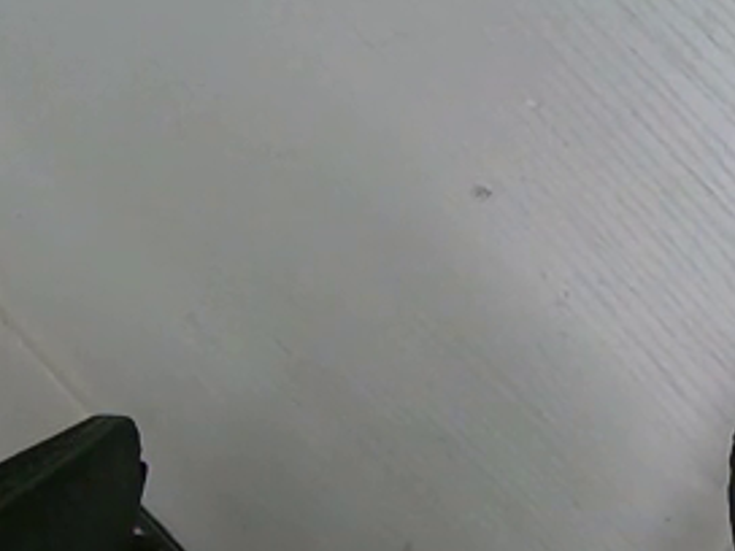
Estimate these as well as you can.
<question>depth from camera for the spot at (441,509)
A. 193 millimetres
B. 301 millimetres</question>
<answer>B</answer>
<question>Let me know the depth of the spot at (471,438).
A. 301 millimetres
B. 566 millimetres</question>
<answer>A</answer>
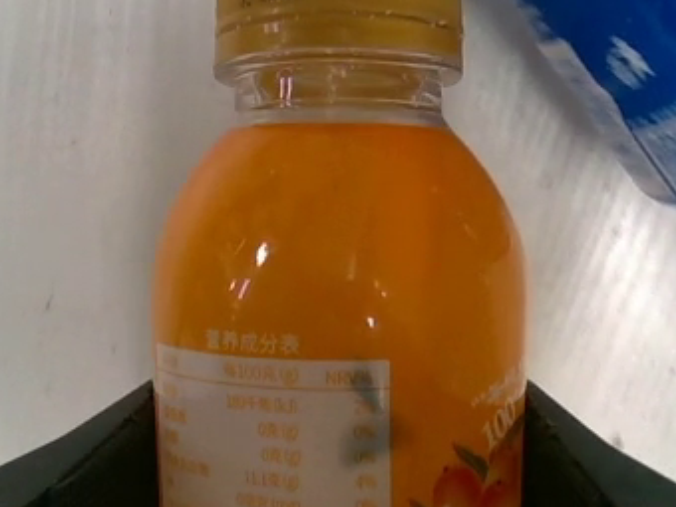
<question>depth from camera for the spot at (486,480)
A. 63 millimetres
B. 181 millimetres
C. 107 millimetres</question>
<answer>C</answer>
<question>Let me know the depth of the spot at (217,293).
A. 53 millimetres
B. 104 millimetres</question>
<answer>B</answer>
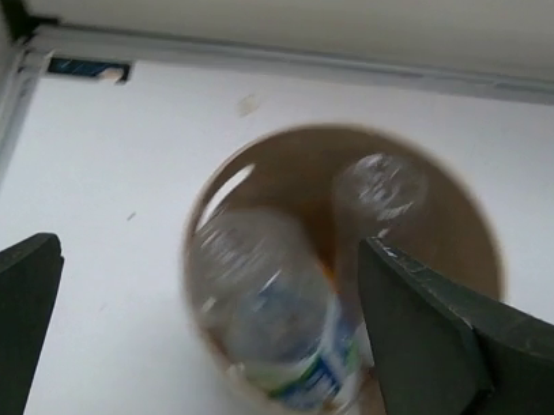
<question>depth from camera for the spot at (93,404)
A. 357 millimetres
B. 503 millimetres
C. 253 millimetres</question>
<answer>B</answer>
<question>Let me know the depth of the spot at (17,34).
A. 705 millimetres
B. 103 millimetres
C. 371 millimetres
D. 195 millimetres</question>
<answer>A</answer>
